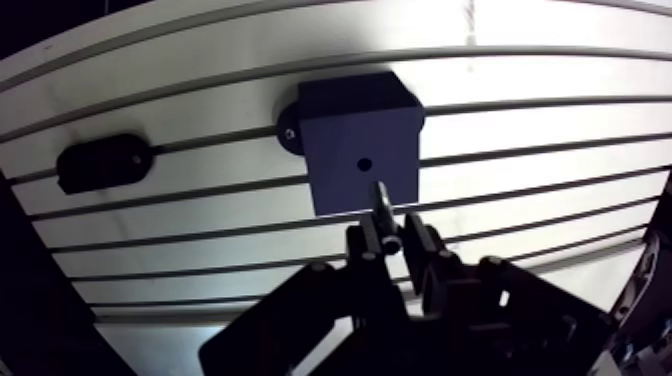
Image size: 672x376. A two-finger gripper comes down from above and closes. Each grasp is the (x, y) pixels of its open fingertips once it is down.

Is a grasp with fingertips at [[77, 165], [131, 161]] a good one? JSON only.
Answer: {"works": false, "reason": "too_narrow"}

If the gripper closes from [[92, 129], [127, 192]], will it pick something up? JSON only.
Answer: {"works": true}

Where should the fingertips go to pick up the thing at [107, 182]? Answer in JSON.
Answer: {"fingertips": [[95, 133], [111, 190]]}

